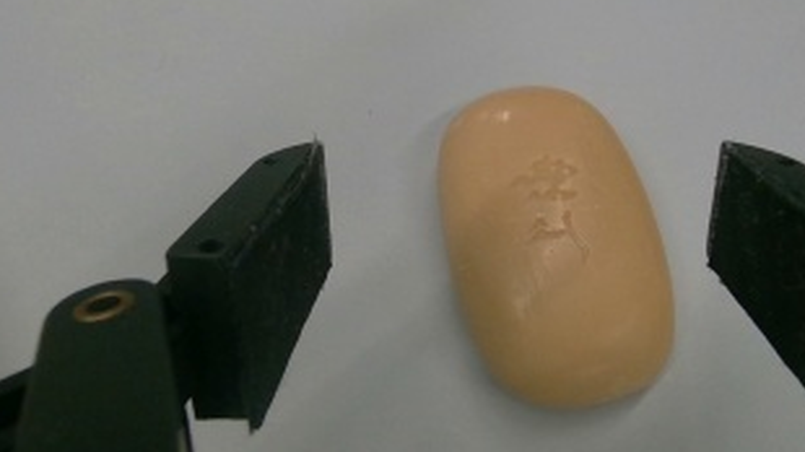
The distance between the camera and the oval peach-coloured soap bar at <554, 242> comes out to 5.6 inches.
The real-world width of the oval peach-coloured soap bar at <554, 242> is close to 2.2 inches.
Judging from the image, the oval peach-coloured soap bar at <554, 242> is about 3.4 inches long.
